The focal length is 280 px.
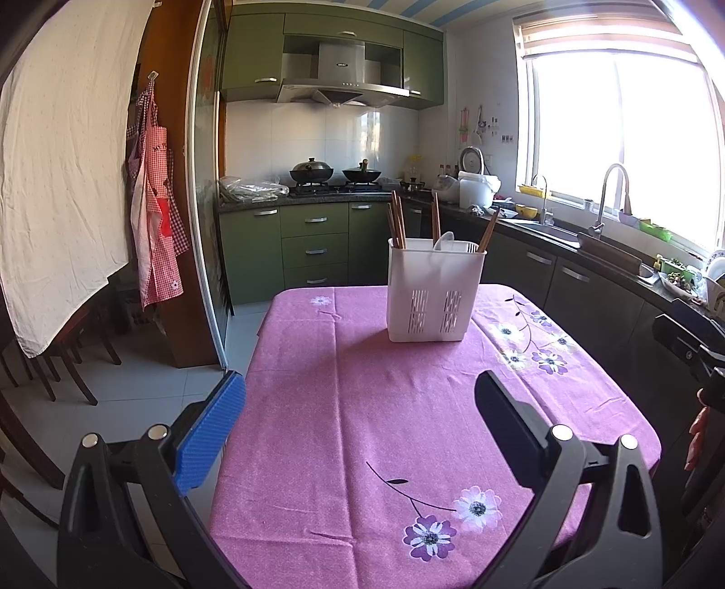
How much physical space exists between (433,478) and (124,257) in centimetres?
128.4

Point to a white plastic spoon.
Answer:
(444, 237)

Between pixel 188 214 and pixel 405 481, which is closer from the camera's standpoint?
pixel 405 481

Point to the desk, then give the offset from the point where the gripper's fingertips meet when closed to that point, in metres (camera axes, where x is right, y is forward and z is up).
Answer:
(362, 407), offset (0.005, 0.194, -0.102)

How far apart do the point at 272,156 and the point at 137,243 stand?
1.42 metres

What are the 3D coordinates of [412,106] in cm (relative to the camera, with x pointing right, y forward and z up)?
(48.2, 208.2, 173.4)

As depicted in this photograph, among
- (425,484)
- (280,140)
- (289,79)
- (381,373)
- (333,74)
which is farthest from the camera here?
(280,140)

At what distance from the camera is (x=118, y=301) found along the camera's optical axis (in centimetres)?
147.8

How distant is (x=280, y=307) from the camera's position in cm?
54.8

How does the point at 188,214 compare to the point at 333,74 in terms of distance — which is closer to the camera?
the point at 188,214

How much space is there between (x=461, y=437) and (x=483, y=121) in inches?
84.65

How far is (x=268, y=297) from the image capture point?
76.39 inches

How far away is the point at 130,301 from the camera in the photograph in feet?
4.96

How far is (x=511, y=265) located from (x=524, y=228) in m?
0.18

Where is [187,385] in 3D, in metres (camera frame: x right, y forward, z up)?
(-0.911, 1.228, -0.470)

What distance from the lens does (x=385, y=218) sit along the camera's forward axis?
196.1 centimetres

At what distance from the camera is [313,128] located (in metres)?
1.98

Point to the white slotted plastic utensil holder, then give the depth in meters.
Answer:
[436, 290], 0.404 meters

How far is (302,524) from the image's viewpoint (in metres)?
0.18

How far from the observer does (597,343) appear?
2.337 ft
